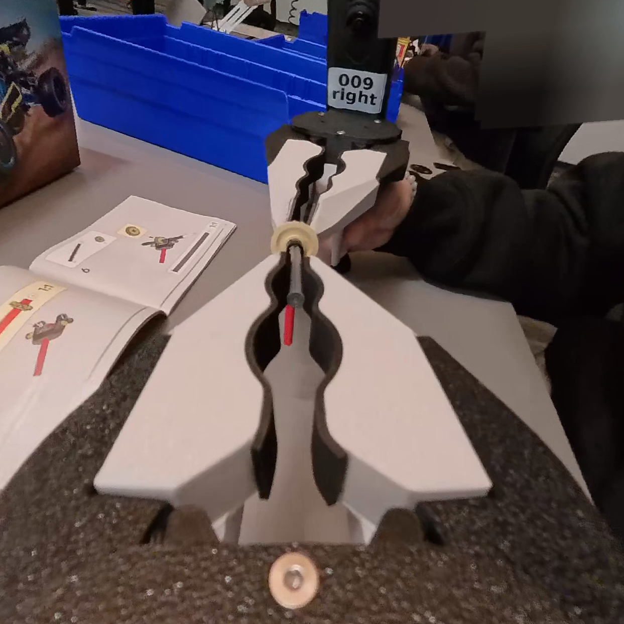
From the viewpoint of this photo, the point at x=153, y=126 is 45.7 cm away.
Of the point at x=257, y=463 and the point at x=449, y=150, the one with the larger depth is the point at x=449, y=150.
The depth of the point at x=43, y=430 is 18.9 cm.
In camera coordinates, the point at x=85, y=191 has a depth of 36.5 cm.
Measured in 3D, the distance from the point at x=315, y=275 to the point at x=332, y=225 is 8.2 cm.
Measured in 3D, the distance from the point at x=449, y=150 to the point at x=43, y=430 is 114.1 cm.
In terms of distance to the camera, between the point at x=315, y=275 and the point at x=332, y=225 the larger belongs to the point at x=332, y=225.
